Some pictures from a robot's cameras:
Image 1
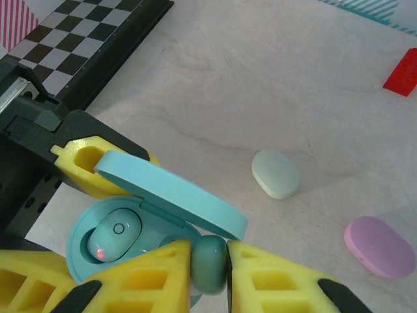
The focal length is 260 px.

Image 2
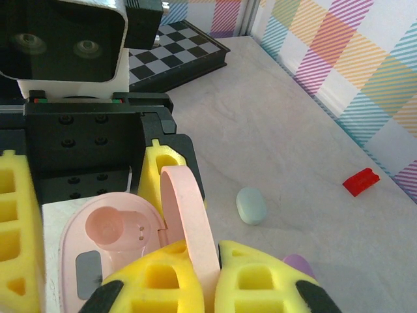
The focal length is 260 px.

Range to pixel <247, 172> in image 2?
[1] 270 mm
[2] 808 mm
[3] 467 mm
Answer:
[3]
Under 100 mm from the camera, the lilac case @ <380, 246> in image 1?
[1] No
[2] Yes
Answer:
[1]
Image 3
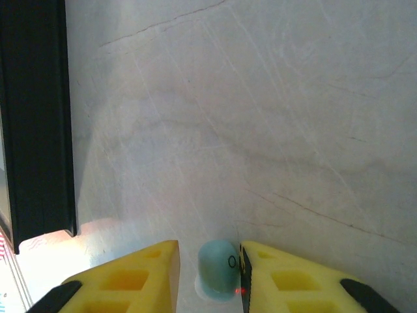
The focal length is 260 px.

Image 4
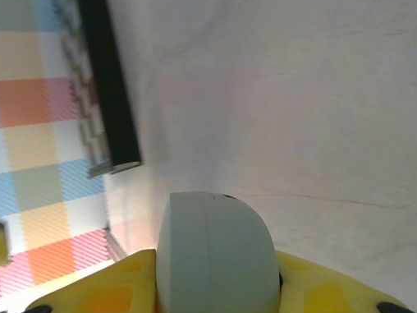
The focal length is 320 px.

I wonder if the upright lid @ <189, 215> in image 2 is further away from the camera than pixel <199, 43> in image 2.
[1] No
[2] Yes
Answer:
[1]
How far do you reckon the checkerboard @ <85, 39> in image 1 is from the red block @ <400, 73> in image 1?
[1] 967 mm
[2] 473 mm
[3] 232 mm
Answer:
[2]
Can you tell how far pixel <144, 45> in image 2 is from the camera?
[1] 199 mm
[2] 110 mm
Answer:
[2]
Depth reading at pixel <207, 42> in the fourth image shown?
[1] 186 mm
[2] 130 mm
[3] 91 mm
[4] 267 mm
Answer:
[4]
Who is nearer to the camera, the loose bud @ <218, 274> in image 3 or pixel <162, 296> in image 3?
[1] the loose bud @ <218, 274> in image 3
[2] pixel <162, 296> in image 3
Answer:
[2]
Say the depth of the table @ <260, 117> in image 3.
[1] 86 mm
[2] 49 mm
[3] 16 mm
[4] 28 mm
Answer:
[1]
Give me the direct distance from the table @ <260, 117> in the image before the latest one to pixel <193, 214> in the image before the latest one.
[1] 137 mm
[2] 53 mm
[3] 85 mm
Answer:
[2]
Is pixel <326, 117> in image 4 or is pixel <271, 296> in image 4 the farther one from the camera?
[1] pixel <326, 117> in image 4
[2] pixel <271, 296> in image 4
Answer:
[1]
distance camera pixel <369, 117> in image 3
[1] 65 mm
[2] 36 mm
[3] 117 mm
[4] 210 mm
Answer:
[1]
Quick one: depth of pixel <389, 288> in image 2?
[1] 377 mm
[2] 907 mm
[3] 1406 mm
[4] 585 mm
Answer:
[1]
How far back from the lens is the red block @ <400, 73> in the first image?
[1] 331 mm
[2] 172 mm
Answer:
[1]
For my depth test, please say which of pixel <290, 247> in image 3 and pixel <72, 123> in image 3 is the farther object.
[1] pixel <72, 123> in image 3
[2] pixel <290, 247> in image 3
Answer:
[1]
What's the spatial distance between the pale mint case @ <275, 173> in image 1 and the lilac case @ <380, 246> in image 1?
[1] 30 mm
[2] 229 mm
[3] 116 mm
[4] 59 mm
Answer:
[3]
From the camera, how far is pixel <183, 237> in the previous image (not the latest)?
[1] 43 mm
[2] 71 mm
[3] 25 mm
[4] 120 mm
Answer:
[4]
